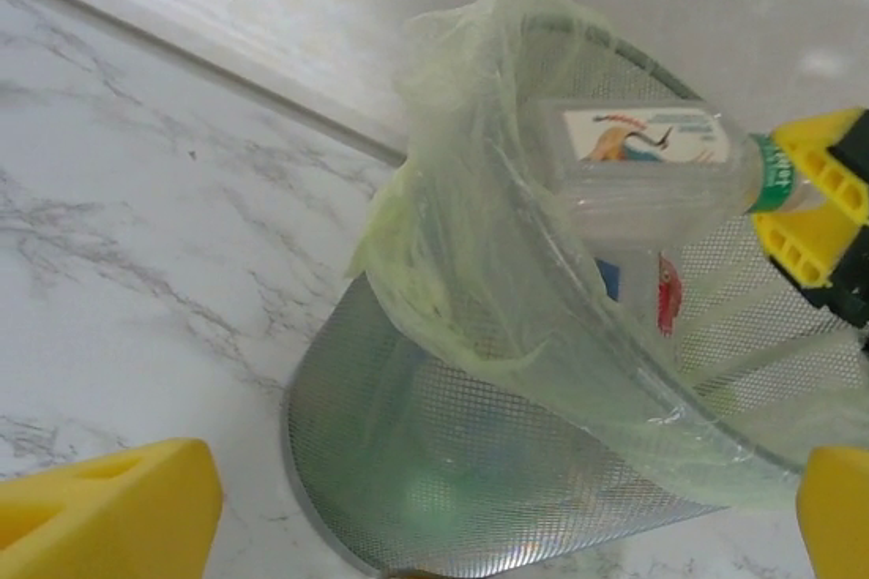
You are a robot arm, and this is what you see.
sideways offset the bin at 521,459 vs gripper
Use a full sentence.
The horizontal offset in the image from the tool tip to the bin at 521,459 is 0.2 inches right.
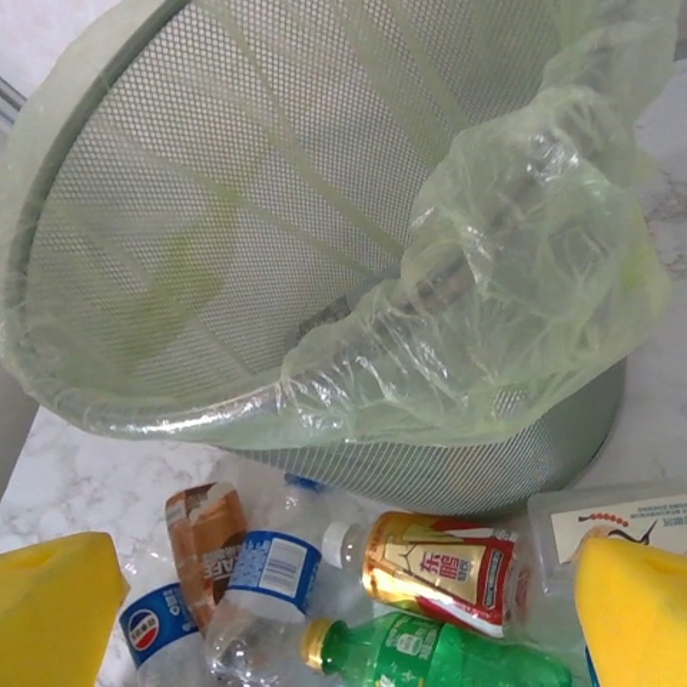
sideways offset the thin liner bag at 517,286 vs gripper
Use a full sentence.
The horizontal offset in the image from the tool tip to the thin liner bag at 517,286 is 1.5 inches right.
